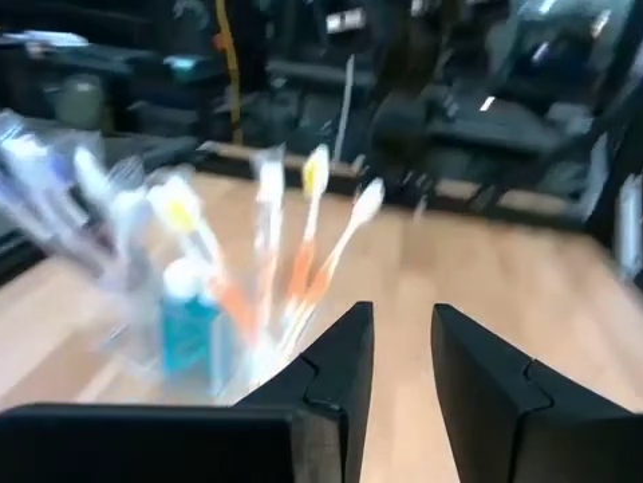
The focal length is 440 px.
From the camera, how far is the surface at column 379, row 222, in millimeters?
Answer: 685 millimeters
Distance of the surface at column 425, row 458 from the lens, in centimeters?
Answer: 31.4 centimeters
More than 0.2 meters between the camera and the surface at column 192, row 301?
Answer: yep
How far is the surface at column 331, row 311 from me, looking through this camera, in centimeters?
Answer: 46.1 centimeters
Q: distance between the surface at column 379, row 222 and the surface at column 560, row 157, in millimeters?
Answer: 313 millimeters
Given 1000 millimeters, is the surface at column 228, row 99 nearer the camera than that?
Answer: nope
